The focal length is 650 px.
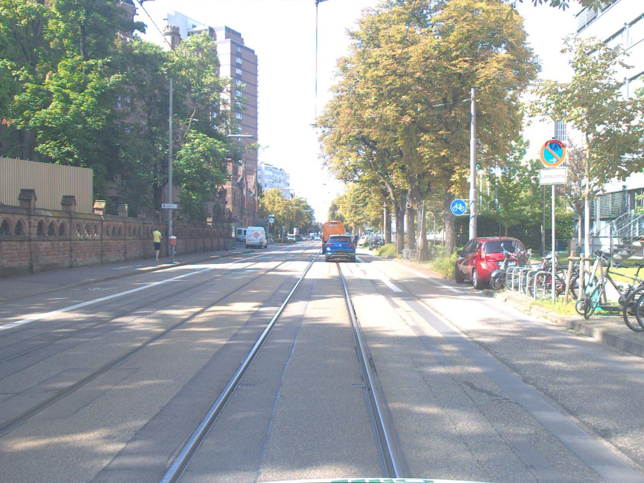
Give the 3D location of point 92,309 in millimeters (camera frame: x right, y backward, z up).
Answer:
(-4718, -13606, -1339)

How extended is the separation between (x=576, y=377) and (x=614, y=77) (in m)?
7.66

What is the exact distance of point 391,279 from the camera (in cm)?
2256

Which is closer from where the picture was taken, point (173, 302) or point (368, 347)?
point (368, 347)

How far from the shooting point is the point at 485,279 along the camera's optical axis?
63.6 feet

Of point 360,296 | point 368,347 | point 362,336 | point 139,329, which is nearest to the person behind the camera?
point 368,347

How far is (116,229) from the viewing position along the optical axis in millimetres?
32739

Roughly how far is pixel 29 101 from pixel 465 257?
2664cm

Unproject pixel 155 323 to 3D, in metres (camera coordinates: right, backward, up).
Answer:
(-2.85, -11.30, -1.34)

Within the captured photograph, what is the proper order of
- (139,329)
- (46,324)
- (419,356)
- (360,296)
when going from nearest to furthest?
(419,356), (139,329), (46,324), (360,296)

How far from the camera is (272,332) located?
1016 cm

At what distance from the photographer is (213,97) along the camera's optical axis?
48.1 metres

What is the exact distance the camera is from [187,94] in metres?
49.2

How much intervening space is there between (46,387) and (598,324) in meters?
8.49

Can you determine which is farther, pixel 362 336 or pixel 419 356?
pixel 362 336

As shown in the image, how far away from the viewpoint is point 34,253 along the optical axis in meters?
23.5

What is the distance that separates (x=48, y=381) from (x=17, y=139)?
149 feet

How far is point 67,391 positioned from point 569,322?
8.84 metres

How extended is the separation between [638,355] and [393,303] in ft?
20.7

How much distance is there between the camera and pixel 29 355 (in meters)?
8.50

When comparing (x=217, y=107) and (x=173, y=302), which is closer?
(x=173, y=302)

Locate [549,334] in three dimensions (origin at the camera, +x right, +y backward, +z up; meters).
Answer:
(3.64, -10.27, -1.42)

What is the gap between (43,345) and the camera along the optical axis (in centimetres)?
918
